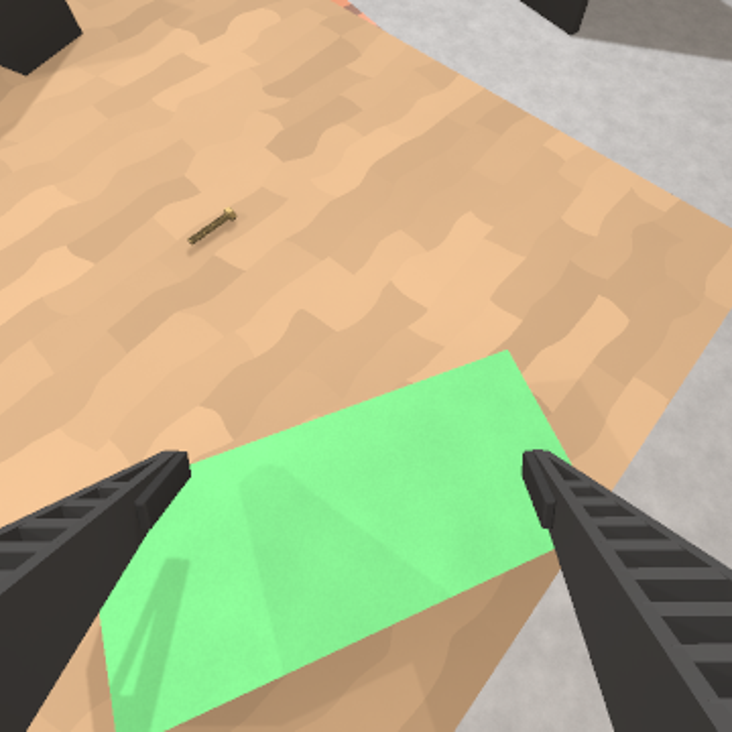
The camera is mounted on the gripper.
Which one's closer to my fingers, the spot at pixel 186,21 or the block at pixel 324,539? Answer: block at pixel 324,539
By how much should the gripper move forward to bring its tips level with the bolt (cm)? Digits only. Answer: 10.1
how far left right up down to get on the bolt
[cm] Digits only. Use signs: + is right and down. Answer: [-6.4, -4.5]
